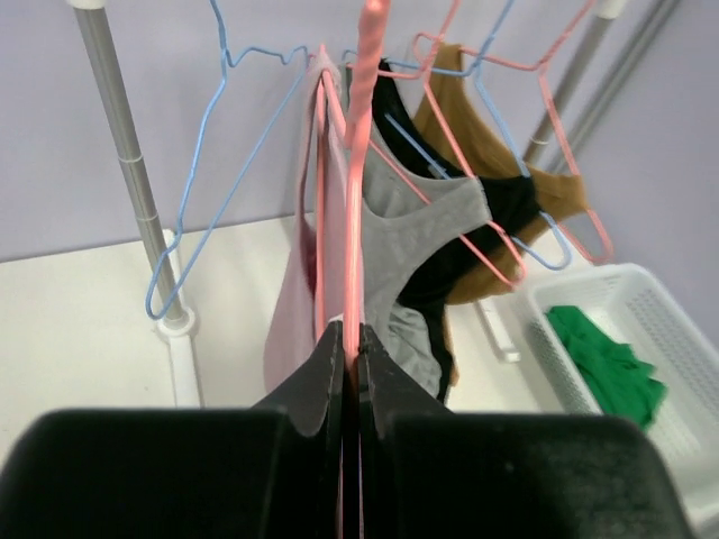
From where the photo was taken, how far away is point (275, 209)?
82.5 cm

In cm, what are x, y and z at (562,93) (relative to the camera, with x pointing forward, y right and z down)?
(52.4, 24.3, -21.7)

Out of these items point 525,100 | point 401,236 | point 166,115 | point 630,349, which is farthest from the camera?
point 525,100

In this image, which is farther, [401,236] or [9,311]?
[9,311]

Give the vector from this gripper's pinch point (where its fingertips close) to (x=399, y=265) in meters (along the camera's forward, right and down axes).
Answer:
(0.376, 0.048, -0.029)

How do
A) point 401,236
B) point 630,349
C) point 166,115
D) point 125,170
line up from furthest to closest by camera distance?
point 630,349
point 166,115
point 401,236
point 125,170

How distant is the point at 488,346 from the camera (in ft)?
2.455

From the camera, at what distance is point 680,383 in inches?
28.33

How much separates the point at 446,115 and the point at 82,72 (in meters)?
0.458

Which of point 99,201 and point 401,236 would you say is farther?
point 99,201

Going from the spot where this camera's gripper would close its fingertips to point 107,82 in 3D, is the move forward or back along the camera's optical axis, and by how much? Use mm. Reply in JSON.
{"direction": "forward", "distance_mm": 199}

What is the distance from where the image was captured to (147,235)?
1.608 feet

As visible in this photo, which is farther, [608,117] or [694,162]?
[608,117]

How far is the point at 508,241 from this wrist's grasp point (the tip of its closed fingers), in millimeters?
376

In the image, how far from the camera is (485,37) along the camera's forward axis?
2.222 ft

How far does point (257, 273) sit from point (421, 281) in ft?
0.971

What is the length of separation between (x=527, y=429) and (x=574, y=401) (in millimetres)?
702

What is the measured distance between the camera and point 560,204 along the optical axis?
0.500 metres

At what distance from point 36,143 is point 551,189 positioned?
2.125 ft

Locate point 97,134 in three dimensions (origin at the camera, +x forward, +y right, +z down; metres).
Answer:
(0.581, -0.354, -0.187)

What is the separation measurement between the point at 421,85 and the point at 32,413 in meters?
0.739

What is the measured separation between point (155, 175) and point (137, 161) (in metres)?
0.276

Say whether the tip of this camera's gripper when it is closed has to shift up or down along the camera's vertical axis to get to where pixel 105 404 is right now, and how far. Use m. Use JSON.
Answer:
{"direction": "down", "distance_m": 0.162}

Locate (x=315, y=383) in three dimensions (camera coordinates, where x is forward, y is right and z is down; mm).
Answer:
(90, -9, 22)

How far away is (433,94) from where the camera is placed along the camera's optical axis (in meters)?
0.611

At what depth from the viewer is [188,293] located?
71.7 centimetres

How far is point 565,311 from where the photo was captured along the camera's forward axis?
29.37 inches
